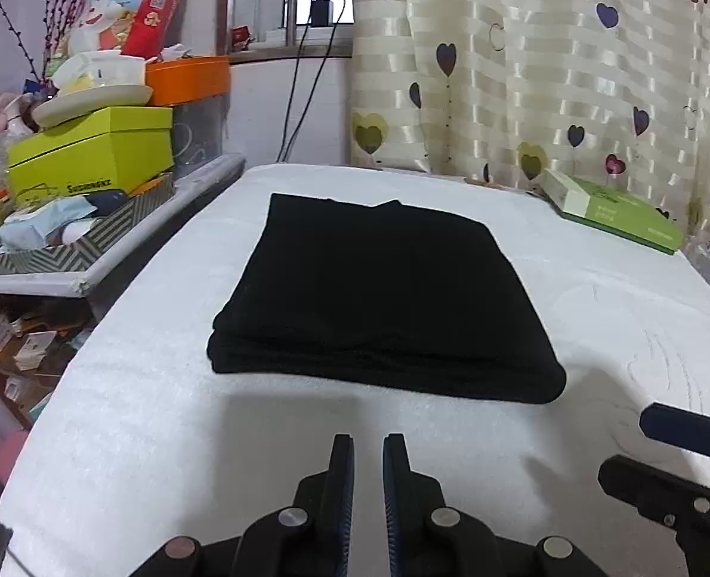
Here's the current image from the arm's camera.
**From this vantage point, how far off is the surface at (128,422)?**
~17.0 centimetres.

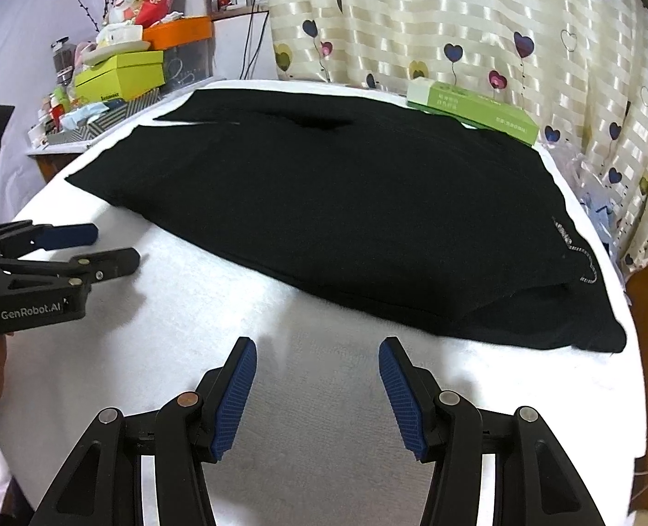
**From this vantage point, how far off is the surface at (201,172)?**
~23.1 centimetres.

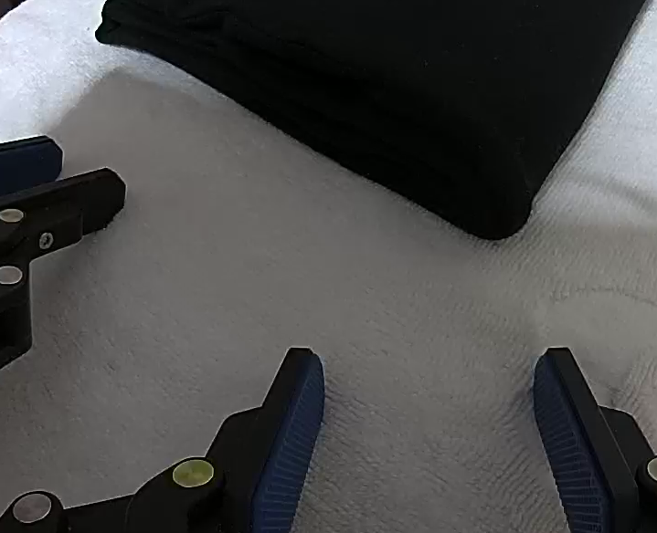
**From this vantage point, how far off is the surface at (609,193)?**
~14.6 centimetres.

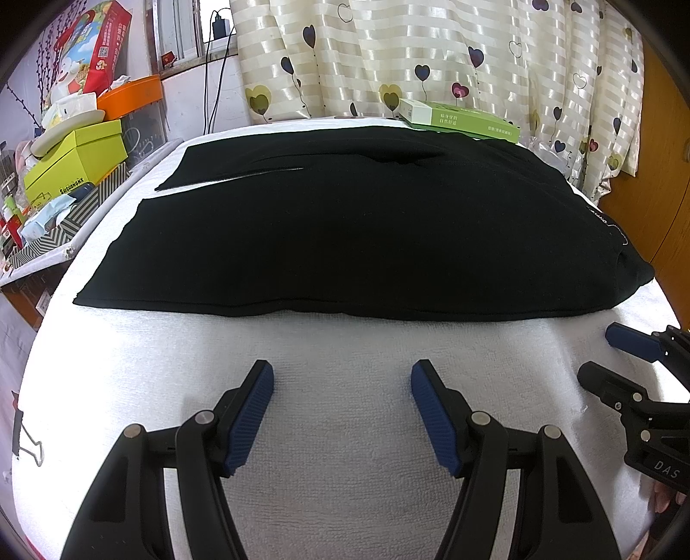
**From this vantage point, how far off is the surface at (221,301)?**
~14.3 centimetres.

